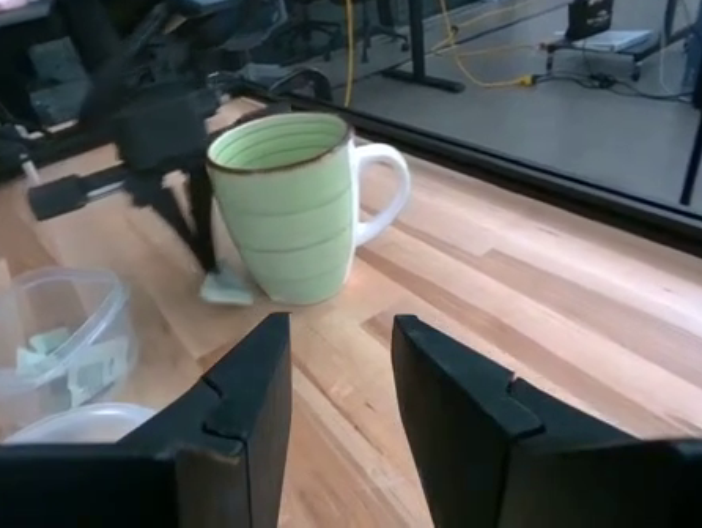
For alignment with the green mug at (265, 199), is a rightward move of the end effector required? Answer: no
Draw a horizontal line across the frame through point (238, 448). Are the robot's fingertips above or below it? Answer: above
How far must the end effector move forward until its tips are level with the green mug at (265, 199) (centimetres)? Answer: 18.3
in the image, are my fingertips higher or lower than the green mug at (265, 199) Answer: lower
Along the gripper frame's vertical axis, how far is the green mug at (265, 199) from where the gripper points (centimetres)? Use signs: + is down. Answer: 2.1
